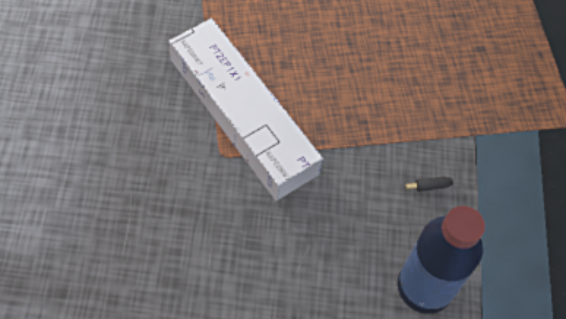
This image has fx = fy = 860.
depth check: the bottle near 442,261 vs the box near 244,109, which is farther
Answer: the box
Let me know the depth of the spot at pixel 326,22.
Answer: 93.4 cm
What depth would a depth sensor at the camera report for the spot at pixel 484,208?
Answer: 162.8 cm
